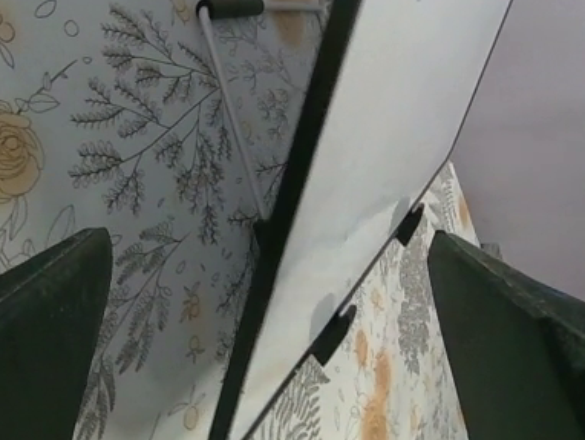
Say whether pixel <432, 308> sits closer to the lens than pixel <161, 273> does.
no

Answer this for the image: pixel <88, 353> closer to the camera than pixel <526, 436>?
no

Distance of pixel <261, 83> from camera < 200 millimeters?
no

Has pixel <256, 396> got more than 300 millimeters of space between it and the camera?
no

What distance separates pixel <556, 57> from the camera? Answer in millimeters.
approximately 616 millimeters

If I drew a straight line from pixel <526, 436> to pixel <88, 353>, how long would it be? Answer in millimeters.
approximately 93 millimeters

